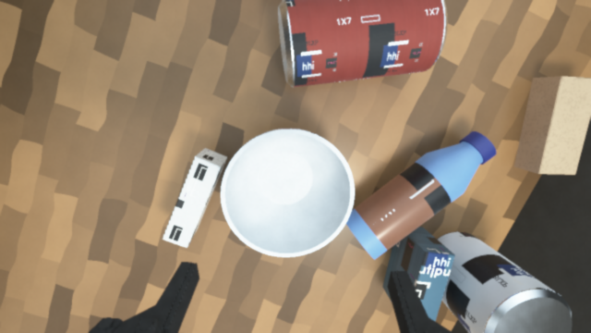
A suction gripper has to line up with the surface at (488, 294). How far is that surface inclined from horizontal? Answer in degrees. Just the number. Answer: 90
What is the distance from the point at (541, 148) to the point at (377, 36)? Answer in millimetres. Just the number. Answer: 206
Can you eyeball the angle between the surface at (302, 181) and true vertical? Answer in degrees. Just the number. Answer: 90
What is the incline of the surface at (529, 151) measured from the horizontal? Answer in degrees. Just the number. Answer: 90
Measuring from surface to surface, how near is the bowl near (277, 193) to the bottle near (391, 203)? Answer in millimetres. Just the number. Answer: 16
